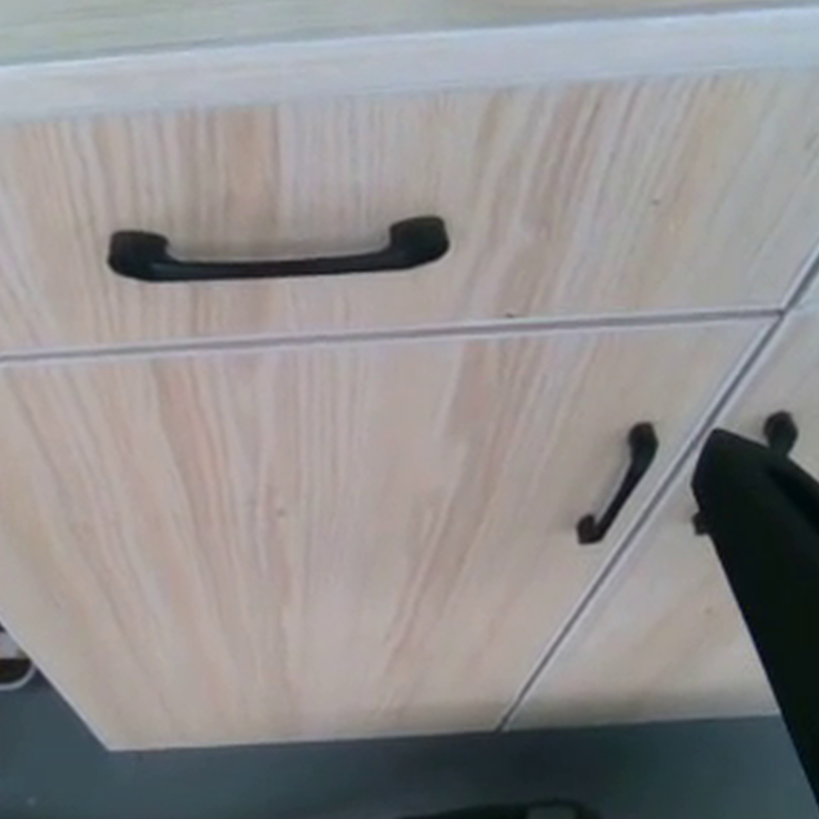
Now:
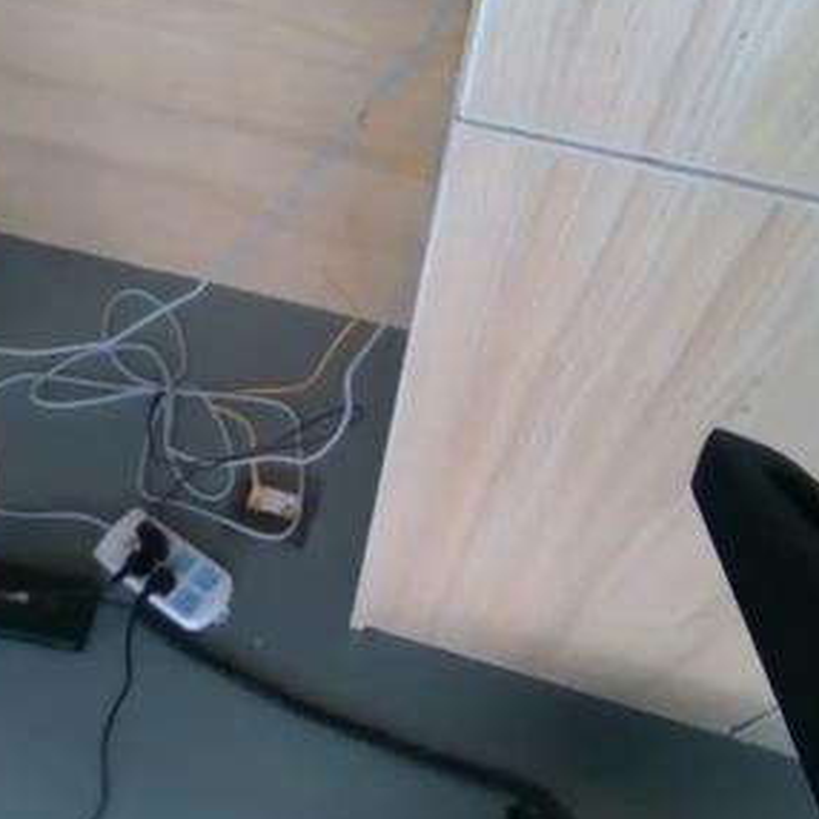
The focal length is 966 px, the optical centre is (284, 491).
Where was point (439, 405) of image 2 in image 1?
[13, 583]
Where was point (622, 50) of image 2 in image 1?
out of view
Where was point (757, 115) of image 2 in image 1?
[64, 299]
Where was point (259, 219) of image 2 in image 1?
out of view
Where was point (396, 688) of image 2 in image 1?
[176, 797]
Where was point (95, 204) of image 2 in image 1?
out of view
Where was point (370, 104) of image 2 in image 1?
out of view
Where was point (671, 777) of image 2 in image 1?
[463, 788]
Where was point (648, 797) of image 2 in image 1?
[447, 816]
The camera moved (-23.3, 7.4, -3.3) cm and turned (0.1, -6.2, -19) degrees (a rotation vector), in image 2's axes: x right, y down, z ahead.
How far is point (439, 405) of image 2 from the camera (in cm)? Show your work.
In image 1: (13, 583)
Lens distortion: small
With the camera's turn undone = (13, 583) rotated by (-0.1, 6.2, 19) degrees = (106, 508)
Parallax in x = 106 - 439 = -333 px
Pixels from centre = 106 - 284 = -178 px
Depth = (focal length × move right - pixels from centre × move ahead) / parallax = (966 × (-23.3) - (-178) × (-3.3)) / (-333) = (-22507.8 - 587.4) / (-333) = -23095.2 / (-333) = 69.4 cm
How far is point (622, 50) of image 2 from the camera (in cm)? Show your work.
In image 1: out of view, so can't triangulate
Depth ≈ 43.3 cm
